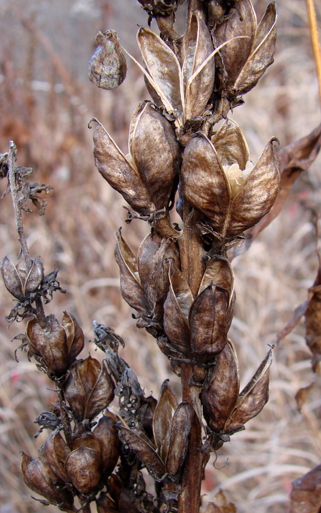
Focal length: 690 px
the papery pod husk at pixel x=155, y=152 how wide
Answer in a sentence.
To grasp the papery pod husk at pixel x=155, y=152, the gripper must open about 0.4 in.
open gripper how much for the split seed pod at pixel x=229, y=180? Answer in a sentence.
The split seed pod at pixel x=229, y=180 is roughly 0.8 in across.
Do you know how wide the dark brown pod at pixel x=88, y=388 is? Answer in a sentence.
Measured across, the dark brown pod at pixel x=88, y=388 comes to 0.4 in.
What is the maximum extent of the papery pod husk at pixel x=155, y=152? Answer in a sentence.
Along its longest axis, the papery pod husk at pixel x=155, y=152 measures 0.8 in.
